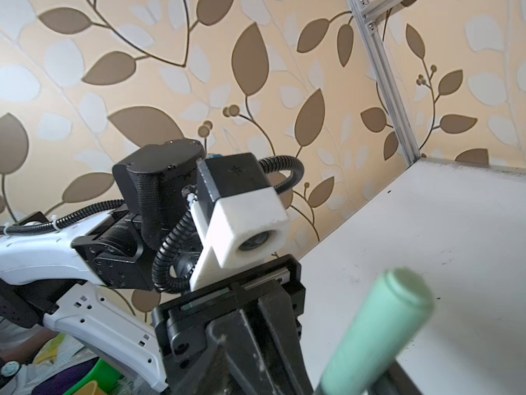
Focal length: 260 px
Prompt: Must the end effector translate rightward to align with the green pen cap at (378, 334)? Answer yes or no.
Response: Yes

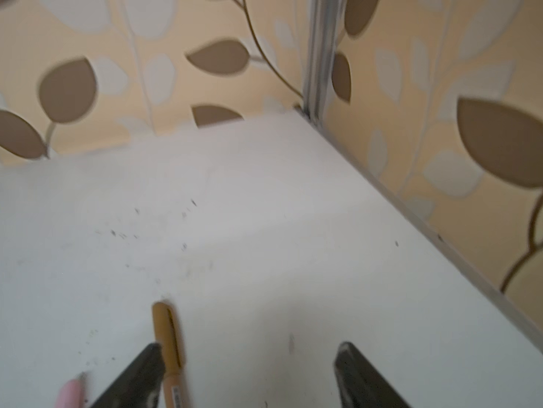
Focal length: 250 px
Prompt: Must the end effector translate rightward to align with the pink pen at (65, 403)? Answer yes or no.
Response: No

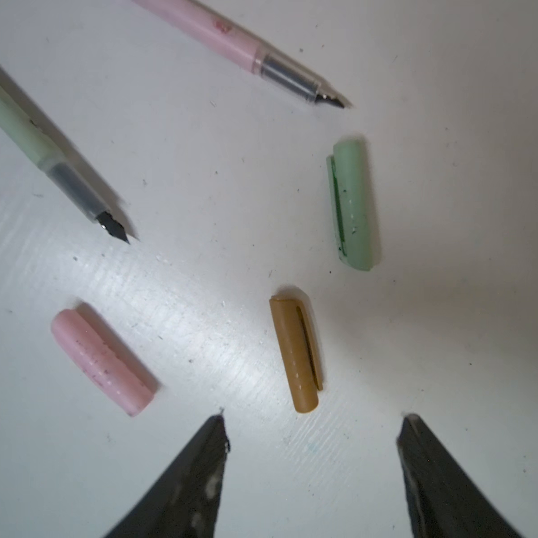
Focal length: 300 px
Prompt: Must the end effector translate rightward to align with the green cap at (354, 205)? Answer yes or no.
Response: Yes

